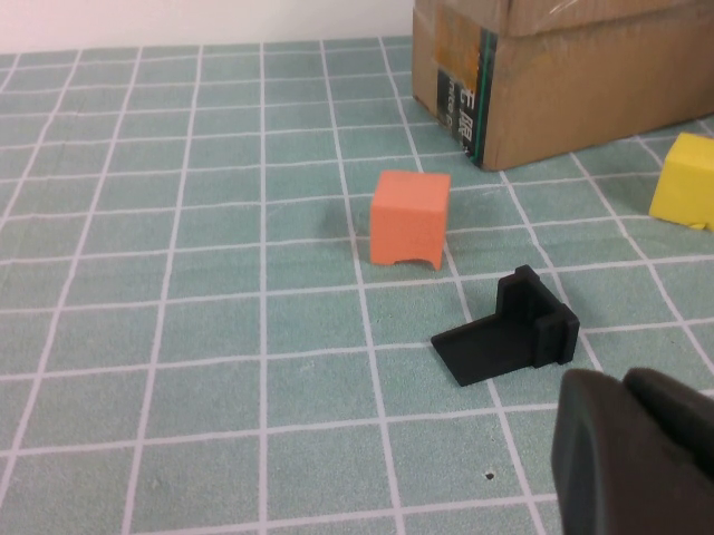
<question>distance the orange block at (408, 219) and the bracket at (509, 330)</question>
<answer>2.8 inches</answer>
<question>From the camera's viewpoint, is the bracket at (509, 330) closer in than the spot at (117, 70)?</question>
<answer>Yes</answer>
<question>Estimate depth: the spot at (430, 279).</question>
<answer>13.4 inches</answer>
